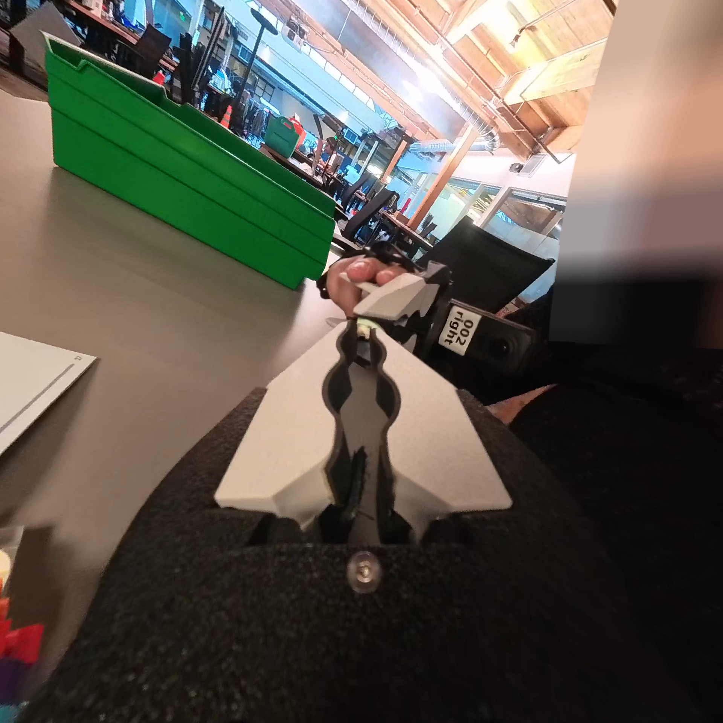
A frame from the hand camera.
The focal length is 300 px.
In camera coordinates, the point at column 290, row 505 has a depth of 6.5 cm.
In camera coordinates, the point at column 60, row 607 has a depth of 9.6 cm.
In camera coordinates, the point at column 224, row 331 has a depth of 24.9 cm.
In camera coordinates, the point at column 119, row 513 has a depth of 12.2 cm.
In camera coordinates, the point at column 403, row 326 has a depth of 24.3 cm.
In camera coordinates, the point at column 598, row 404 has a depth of 27.4 cm.
